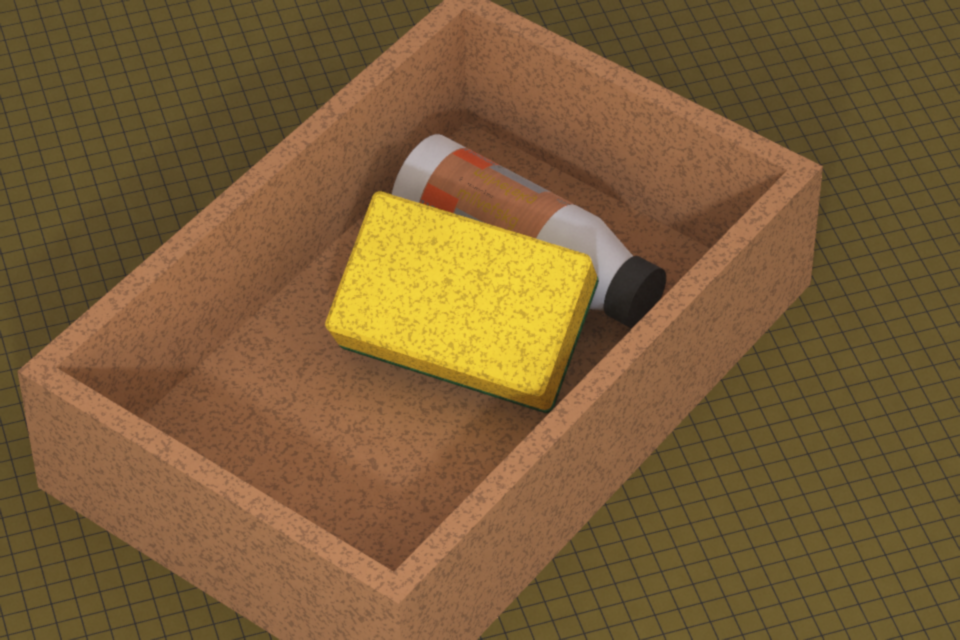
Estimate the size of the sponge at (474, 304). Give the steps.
Physical size ≈ 10.6 cm
Edges: (347, 264), (578, 337)
Size in pixels = √((578 − 347)² + (337 − 264)²) = 242 px
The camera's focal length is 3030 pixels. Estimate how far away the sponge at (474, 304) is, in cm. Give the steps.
Distance from the camera = focal length × physical size / size in pixels = 3030 × 10.6 / 242 = 132.7 cm
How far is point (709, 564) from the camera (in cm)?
127.1
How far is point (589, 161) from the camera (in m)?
1.409
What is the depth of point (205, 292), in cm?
132.1
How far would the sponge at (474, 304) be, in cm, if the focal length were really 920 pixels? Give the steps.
Distance from the camera = focal length × physical size / size in pixels = 920 × 10.6 / 242 = 40.3 cm
